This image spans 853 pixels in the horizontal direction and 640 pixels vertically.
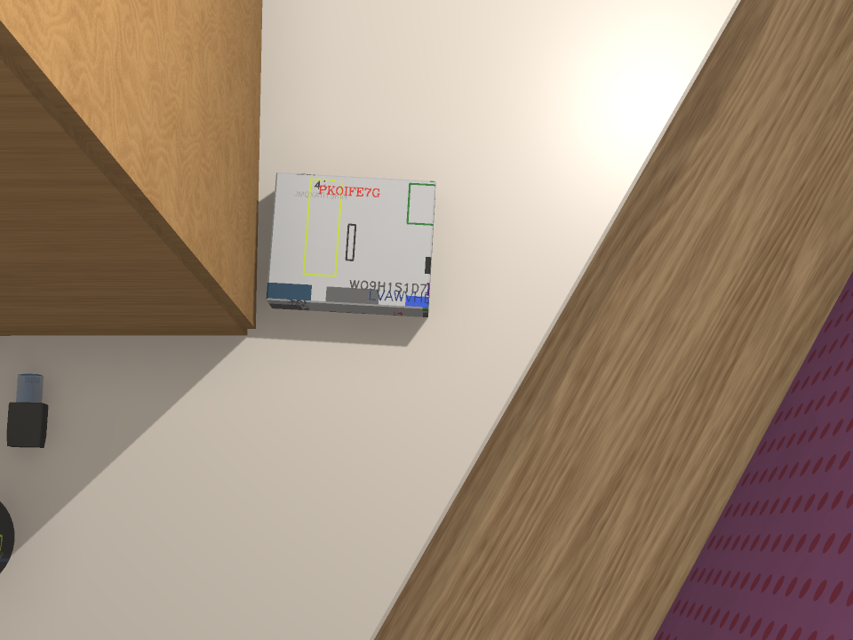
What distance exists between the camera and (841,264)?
147.7 centimetres

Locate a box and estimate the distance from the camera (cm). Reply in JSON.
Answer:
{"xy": [351, 244], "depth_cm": 68.9}

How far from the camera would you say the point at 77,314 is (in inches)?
25.27

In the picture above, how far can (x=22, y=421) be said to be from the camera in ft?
2.265

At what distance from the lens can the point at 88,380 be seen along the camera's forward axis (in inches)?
27.76

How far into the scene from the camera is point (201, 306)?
0.620m

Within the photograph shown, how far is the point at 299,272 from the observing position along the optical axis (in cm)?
68.6

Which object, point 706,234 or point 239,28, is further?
point 706,234

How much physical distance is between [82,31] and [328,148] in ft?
1.220

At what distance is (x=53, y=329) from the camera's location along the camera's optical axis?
0.688 m

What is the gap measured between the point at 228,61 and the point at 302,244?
112 mm

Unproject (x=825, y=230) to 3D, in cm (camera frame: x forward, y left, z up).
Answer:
(148.3, -44.5, 10.0)

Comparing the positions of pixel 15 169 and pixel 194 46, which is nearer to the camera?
pixel 15 169

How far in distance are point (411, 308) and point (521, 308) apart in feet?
0.207

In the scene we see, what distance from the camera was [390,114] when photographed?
2.391 feet

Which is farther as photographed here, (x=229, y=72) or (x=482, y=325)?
(x=482, y=325)

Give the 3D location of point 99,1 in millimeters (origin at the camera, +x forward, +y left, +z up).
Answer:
(376, 92, 90)

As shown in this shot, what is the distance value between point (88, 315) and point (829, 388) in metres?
0.832
